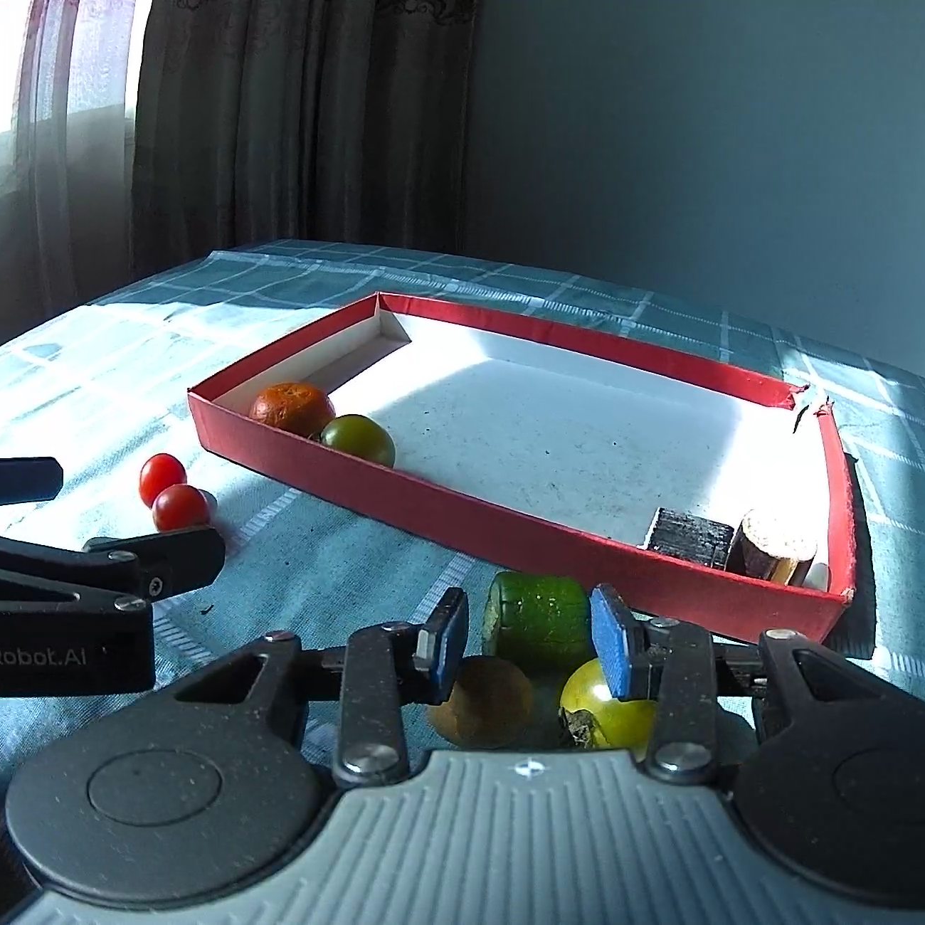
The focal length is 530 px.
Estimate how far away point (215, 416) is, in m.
0.229
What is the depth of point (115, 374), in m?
0.311
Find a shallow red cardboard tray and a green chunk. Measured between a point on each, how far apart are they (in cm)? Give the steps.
Shallow red cardboard tray: pixel (733, 605), depth ≈ 17.7 cm
Green chunk: pixel (535, 621), depth ≈ 16.1 cm
Difference in the image plane ≈ 7.1 cm
Depth difference = 17.7 - 16.1 = 1.6 cm
Straight-line distance = √(difference in the image plane² + depth difference²) = √(7.1² + 1.6²) = 7.3 cm
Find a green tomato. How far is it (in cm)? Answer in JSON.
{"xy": [353, 435], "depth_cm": 22.1}
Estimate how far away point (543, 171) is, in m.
1.137
